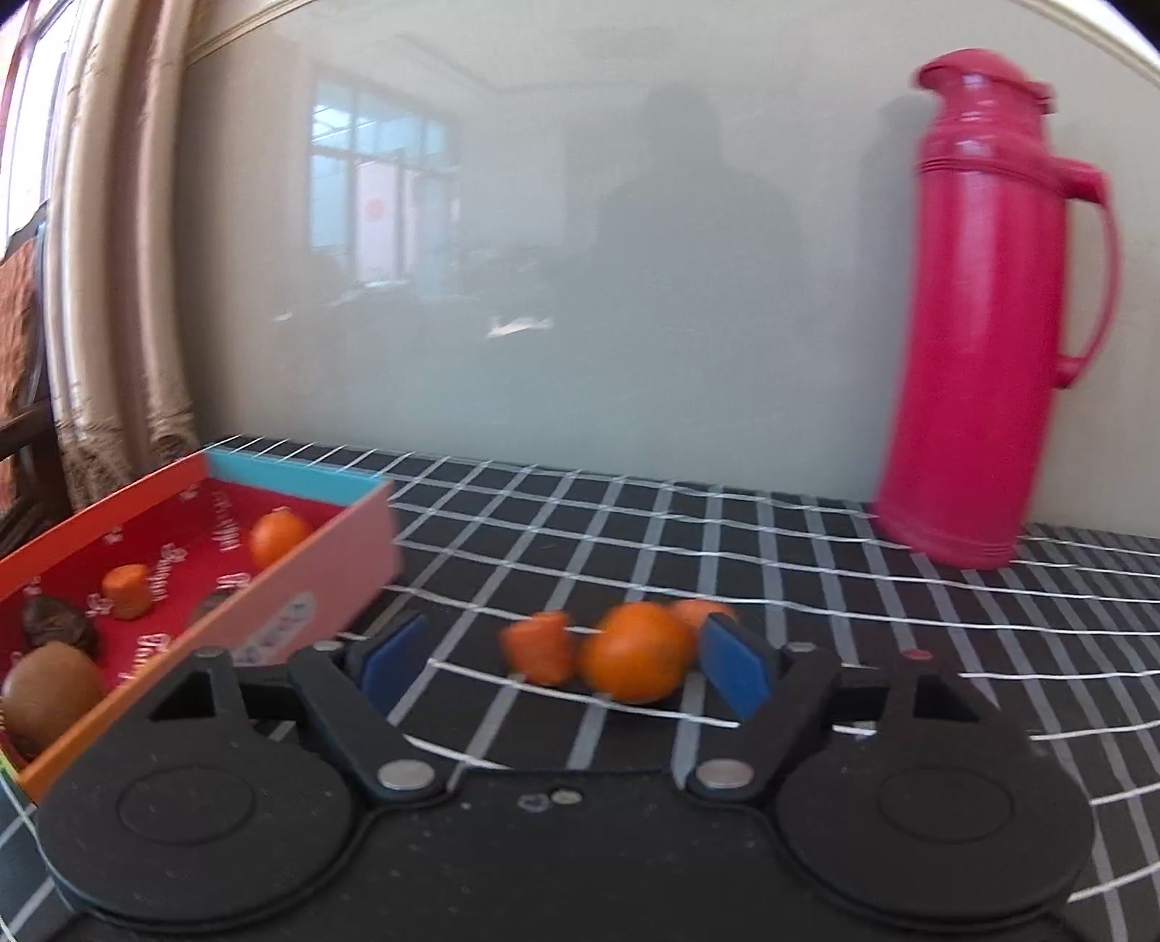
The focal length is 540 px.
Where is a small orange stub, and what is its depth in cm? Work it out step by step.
Position in the image: (537, 645)
Endpoints: (505, 657), (574, 644)
Apparent span = sqrt((574 - 505)^2 + (657 - 644)^2) = 70 px
True span: about 3.0 cm
Distance = focal length * true span / apparent span = 540 * 3.0 / 70 = 23.1 cm
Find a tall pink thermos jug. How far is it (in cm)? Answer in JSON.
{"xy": [984, 361], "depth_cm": 25.9}
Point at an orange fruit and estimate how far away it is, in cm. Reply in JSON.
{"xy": [280, 531], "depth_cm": 26.1}
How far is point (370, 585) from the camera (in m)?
0.26
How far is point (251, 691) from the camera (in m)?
0.08
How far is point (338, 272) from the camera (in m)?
0.47
